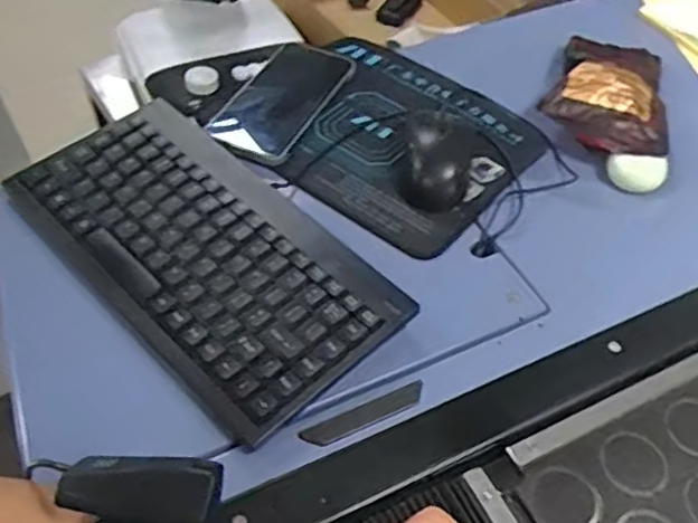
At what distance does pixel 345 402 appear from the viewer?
0.461 metres

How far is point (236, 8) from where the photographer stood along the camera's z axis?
1.052 meters

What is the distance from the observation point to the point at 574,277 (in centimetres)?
54.6

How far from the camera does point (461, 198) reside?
22.92 inches

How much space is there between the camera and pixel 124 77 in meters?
1.059

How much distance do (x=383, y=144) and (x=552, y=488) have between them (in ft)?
1.032

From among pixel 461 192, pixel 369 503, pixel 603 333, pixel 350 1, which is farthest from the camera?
pixel 350 1

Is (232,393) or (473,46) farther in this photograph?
(473,46)

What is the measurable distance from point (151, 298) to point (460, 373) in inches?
8.18

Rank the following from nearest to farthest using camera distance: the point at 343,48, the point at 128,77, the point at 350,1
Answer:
the point at 343,48 < the point at 128,77 < the point at 350,1

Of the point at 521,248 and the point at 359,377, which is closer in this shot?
the point at 359,377

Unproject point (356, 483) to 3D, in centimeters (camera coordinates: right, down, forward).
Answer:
(0.4, 13.0, 42.7)

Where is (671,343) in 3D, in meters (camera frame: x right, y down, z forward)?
(0.226, 0.058, 0.510)

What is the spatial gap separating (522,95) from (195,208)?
39.0cm

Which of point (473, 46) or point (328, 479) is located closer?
point (328, 479)

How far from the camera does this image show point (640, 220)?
60.1cm

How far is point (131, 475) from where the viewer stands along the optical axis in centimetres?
32.6

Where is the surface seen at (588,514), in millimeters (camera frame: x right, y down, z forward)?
(140, 148, 426)

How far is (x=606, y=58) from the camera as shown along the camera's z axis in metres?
0.704

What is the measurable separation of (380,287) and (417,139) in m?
0.173

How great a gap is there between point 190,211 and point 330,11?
2.980 ft

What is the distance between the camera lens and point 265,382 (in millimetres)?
440

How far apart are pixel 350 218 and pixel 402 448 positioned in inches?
7.56
